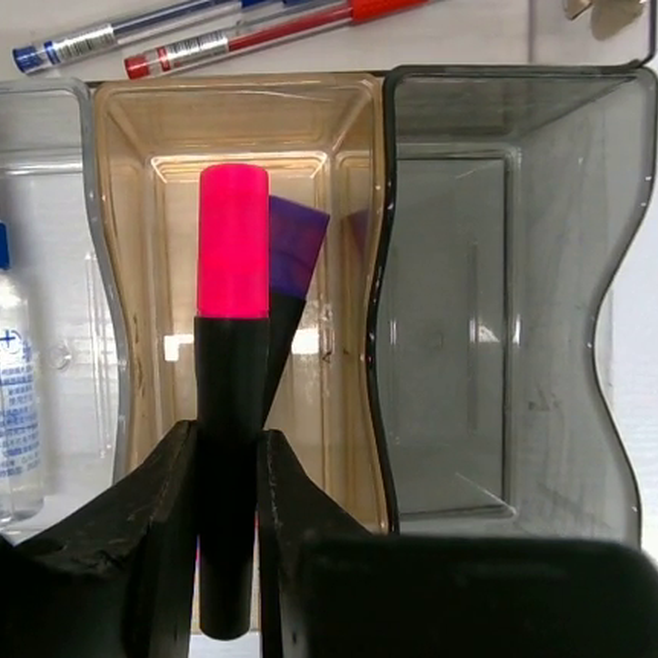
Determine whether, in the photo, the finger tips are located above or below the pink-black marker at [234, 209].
below
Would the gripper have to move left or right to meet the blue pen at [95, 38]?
left
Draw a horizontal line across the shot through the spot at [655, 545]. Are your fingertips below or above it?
above
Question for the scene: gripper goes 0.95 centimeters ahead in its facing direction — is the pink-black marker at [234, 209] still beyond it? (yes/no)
yes
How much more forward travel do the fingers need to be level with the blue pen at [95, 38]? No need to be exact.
about 6 inches
